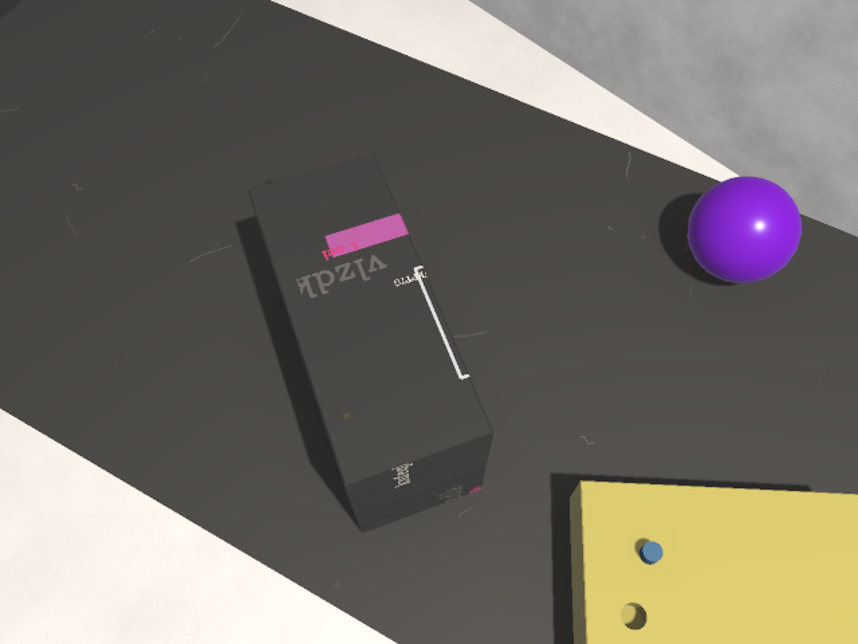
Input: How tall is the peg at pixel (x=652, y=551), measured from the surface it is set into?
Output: 0.7 centimetres.
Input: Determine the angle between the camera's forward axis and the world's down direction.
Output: 27°.
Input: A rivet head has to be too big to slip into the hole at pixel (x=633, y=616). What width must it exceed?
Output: 1.1 centimetres.
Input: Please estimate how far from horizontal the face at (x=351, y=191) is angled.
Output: 0°.
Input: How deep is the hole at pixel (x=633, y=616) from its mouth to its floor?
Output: 0.9 centimetres.
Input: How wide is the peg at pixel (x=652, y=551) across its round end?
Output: 0.9 centimetres.
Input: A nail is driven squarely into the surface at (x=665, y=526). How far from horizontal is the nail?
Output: 90°.
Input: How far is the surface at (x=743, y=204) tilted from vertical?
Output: 69°.
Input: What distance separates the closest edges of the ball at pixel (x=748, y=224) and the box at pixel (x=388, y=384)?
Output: 15.1 centimetres.
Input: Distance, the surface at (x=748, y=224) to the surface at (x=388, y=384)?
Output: 20.6 centimetres.
